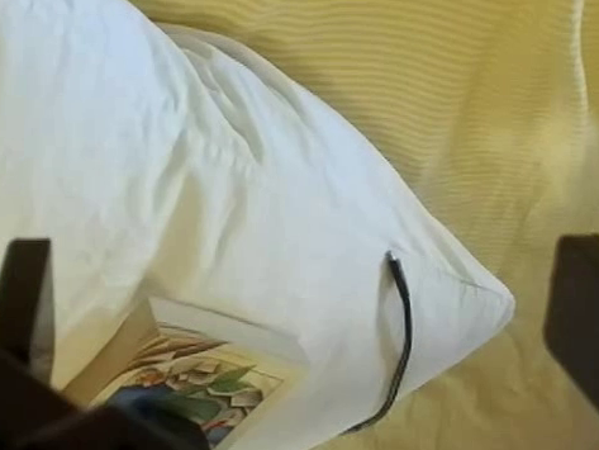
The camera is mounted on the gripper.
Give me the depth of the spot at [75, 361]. 50.3 centimeters
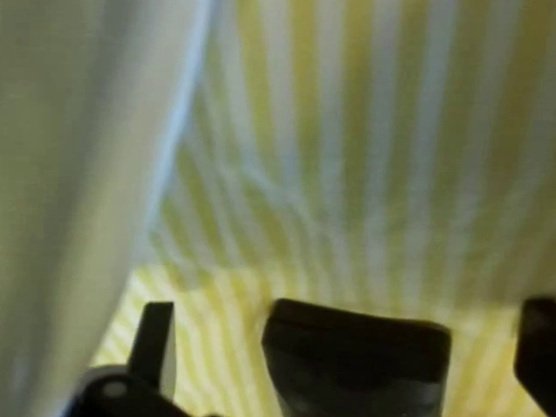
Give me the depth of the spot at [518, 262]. 14.9 centimeters
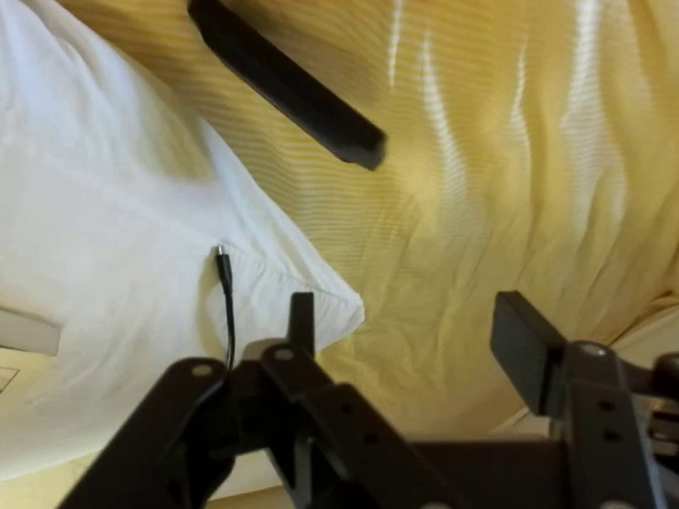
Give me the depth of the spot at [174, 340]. 33.7 centimeters
